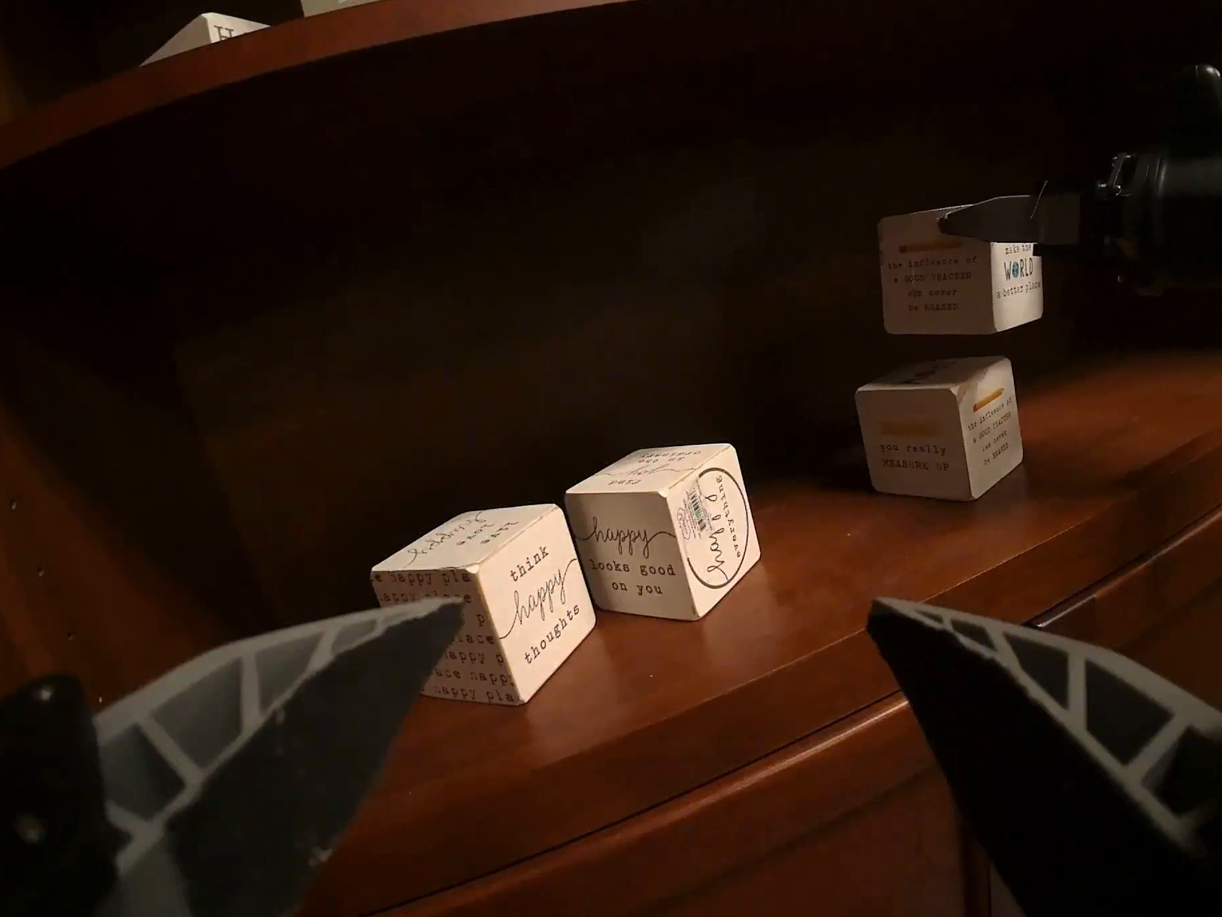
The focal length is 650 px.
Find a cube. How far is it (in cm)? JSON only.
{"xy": [511, 562], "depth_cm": 31.6}
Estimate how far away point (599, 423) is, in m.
0.549
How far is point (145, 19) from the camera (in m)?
0.394
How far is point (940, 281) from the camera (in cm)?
38.2
